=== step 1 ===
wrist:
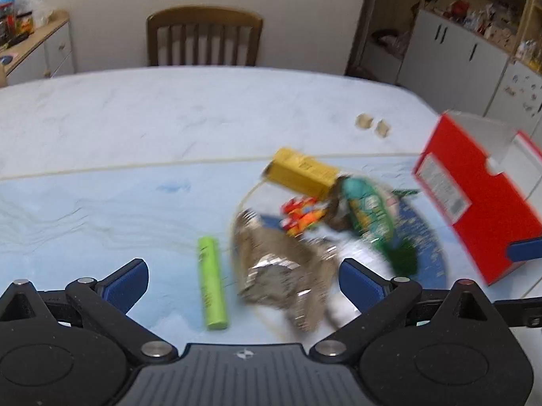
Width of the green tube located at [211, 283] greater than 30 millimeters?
No
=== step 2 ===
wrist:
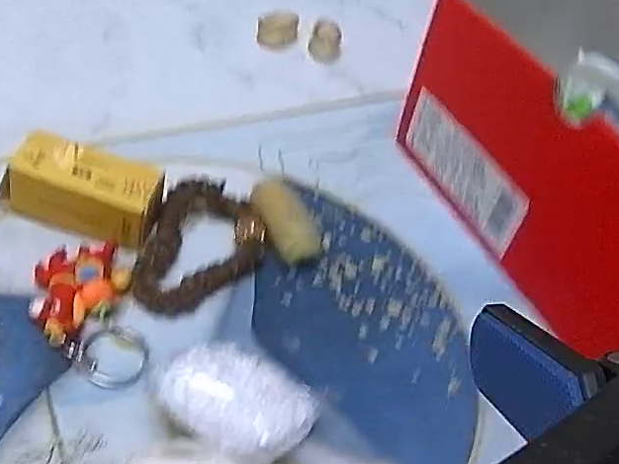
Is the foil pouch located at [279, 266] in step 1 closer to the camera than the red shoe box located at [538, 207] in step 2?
Yes
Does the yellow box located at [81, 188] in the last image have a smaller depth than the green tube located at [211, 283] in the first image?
No
